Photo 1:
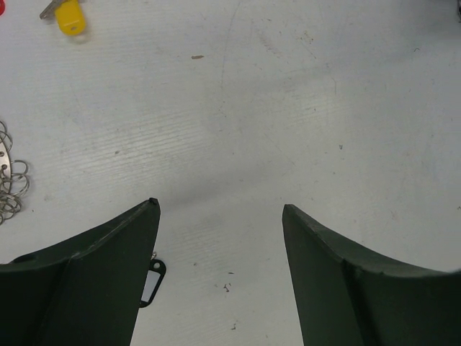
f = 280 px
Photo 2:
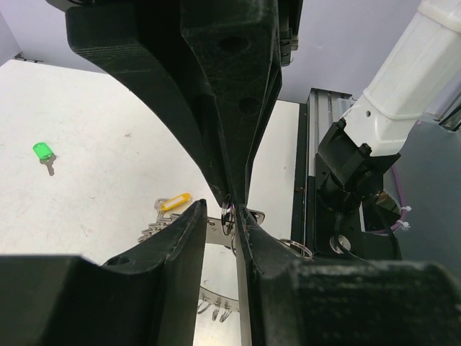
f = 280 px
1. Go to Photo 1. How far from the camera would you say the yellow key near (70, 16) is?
9.6 in
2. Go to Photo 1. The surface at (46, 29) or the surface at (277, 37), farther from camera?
the surface at (277, 37)
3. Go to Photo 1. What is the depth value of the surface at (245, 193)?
11.7 in
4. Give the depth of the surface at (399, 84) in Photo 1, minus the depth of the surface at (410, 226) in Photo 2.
-4.0 in
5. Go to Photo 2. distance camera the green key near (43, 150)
19.4 in
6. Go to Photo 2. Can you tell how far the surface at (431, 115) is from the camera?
24.0 in
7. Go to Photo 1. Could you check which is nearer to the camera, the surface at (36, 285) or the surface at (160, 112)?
the surface at (36, 285)
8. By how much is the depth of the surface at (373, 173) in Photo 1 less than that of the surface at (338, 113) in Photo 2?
10.8 in
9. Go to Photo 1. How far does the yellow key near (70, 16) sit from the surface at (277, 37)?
7.9 in
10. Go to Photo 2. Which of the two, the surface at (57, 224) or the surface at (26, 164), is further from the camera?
the surface at (26, 164)
